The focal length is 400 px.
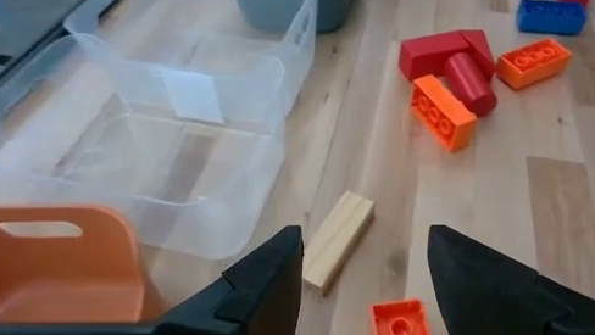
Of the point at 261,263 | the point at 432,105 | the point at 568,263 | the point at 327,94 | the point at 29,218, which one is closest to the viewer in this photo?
the point at 261,263

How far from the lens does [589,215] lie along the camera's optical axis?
27.7cm

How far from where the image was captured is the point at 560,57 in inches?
14.18

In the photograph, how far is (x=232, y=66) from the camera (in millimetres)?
429

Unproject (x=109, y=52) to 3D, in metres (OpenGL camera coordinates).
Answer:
(-0.161, 0.098, -0.353)

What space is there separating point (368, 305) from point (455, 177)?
0.129 meters

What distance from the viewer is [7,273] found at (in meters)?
0.267

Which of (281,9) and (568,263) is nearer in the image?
(568,263)

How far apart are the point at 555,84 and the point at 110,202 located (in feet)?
1.310

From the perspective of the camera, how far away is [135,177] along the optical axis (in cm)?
34.4

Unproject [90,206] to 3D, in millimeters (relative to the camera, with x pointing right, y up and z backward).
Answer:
(-113, -22, -224)

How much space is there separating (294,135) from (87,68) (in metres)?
0.255

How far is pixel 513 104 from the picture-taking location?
35.8 cm

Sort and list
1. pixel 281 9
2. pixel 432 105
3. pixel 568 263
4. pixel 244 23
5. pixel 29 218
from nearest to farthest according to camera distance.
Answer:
1. pixel 29 218
2. pixel 568 263
3. pixel 432 105
4. pixel 281 9
5. pixel 244 23

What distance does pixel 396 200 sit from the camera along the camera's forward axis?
0.997ft

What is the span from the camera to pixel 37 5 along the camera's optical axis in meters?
2.451

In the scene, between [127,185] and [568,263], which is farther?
[127,185]

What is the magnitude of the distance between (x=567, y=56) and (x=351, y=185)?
252mm

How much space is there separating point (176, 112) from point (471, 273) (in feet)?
1.131

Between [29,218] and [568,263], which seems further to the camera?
[568,263]

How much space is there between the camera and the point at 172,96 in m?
0.365

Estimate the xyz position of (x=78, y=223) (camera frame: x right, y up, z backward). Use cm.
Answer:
(-12.5, -3.2, -23.4)

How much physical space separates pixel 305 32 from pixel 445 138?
0.160 meters
